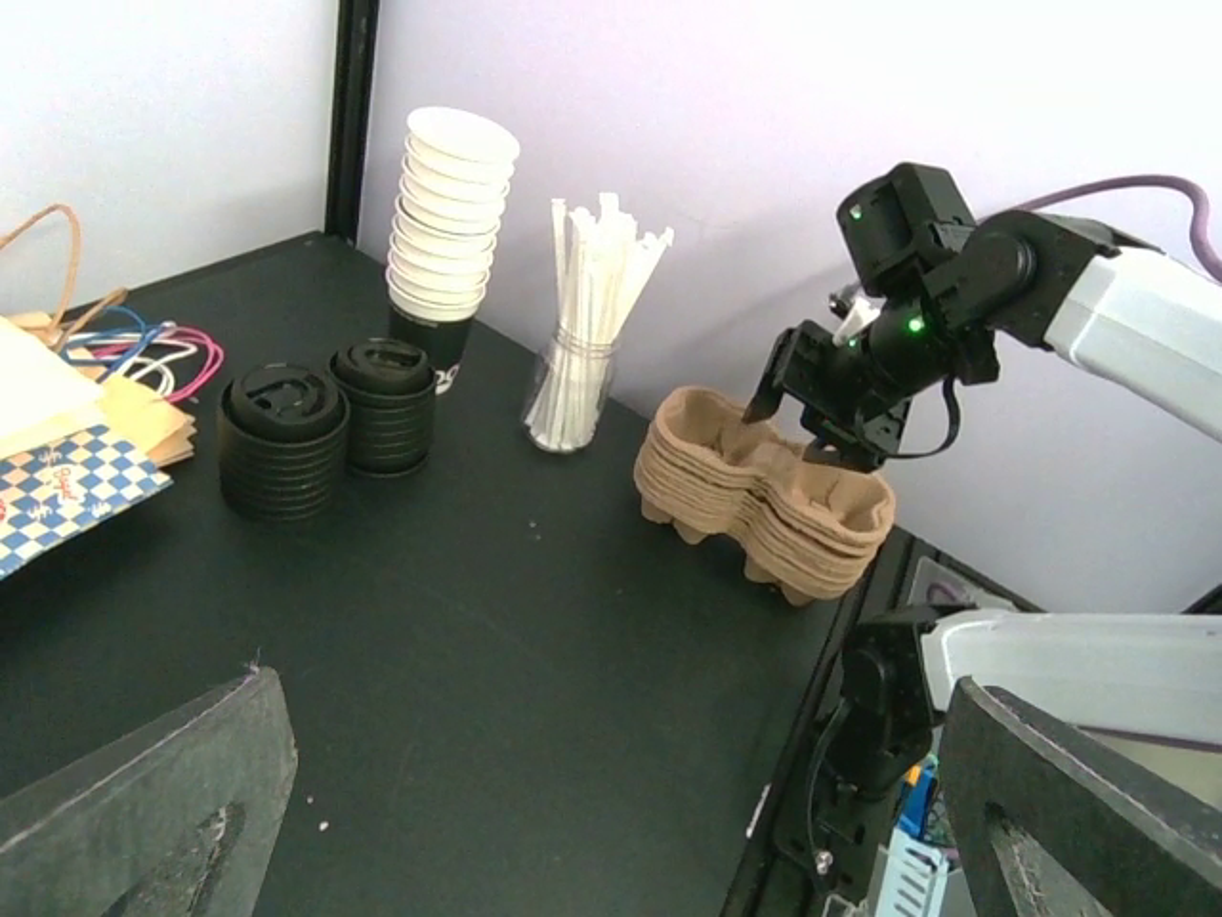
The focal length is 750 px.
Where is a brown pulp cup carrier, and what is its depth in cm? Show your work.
Location: (715, 476)
Endpoints: (644, 441), (872, 558)
Apparent size = sqrt((872 - 644)**2 + (558 - 441)**2) = 256 px
Physical size ~ 20.6 cm
Depth = focal length * physical size / apparent size = 750 * 20.6 / 256 = 60.4 cm
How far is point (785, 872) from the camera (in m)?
0.485
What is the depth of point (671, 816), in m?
0.489
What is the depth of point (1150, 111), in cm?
55.5
